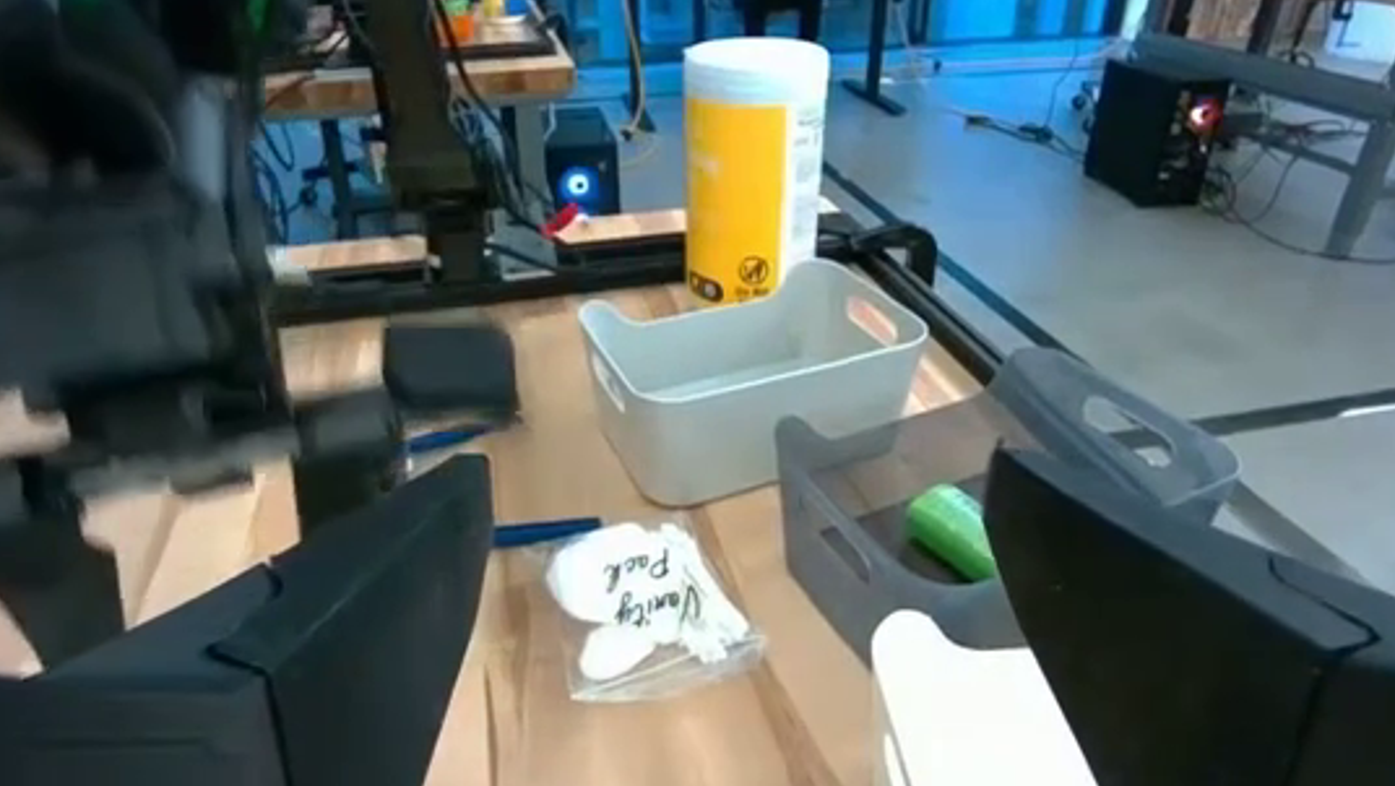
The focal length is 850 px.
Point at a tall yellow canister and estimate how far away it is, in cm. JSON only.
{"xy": [753, 76], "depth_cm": 59.2}
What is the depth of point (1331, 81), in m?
2.986
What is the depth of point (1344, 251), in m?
2.981
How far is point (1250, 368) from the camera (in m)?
2.307
